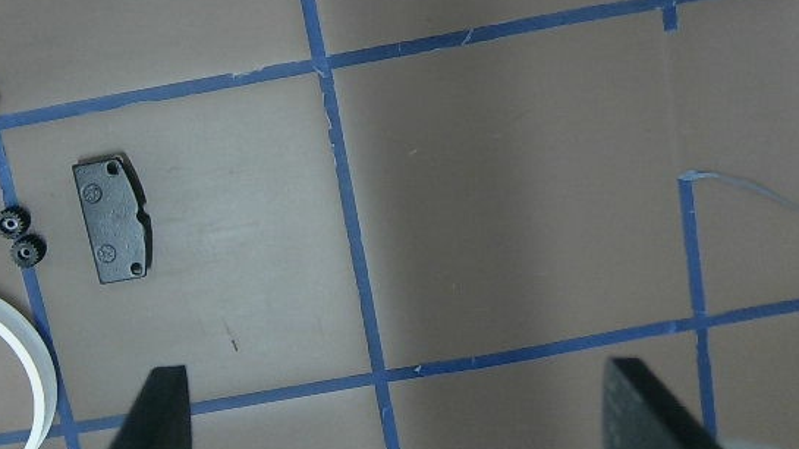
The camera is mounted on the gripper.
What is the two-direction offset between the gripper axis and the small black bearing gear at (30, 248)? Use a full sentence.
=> Aligning the claw with the small black bearing gear at (30, 248) in the gripper frame takes 0.237 metres to the left and 0.063 metres down.
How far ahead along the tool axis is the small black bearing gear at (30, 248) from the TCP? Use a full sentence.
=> The fingertips would come level with the small black bearing gear at (30, 248) after a forward move of 0.322 metres.
